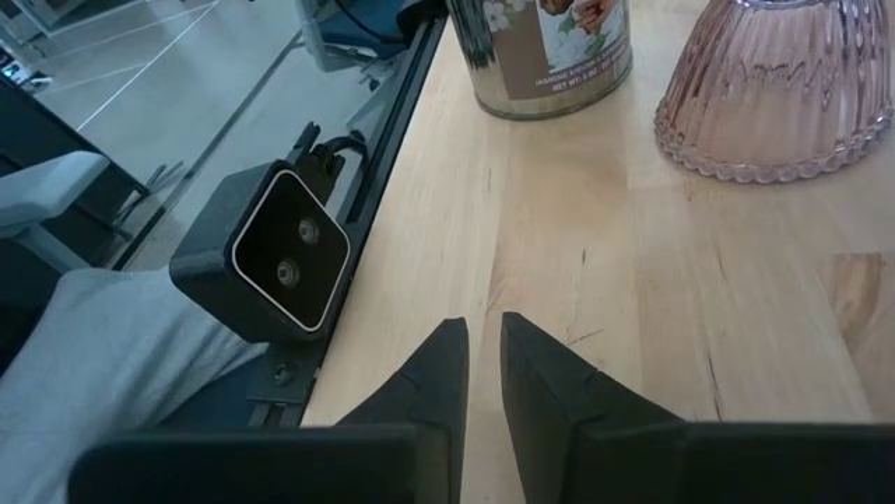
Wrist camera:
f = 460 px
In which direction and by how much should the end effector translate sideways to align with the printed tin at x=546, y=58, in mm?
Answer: right 32 millimetres
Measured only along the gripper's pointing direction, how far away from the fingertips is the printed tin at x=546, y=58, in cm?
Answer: 10.8 centimetres
